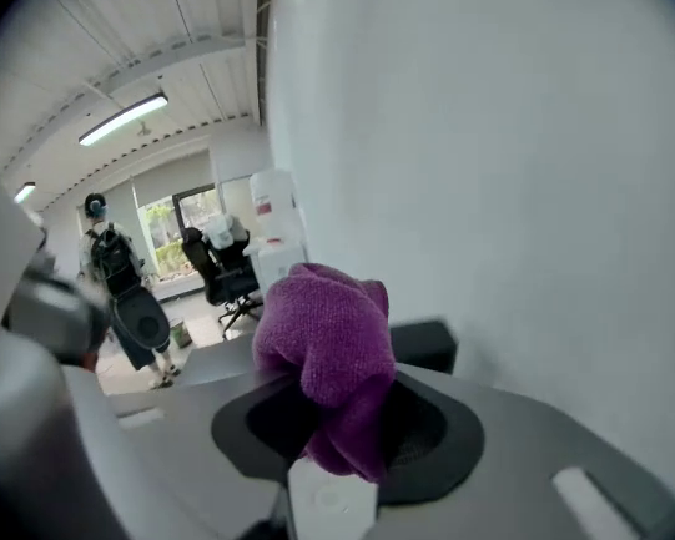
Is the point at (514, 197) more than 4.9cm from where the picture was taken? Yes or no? Yes.
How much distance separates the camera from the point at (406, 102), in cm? Around 16.3cm.
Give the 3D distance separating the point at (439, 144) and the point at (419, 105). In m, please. Roughly 0.052m in a straight line.
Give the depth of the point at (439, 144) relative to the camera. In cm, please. It's 14.7cm away.
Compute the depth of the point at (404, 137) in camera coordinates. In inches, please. Maybe 7.3in.
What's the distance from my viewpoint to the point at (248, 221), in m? It's about 3.521m away.
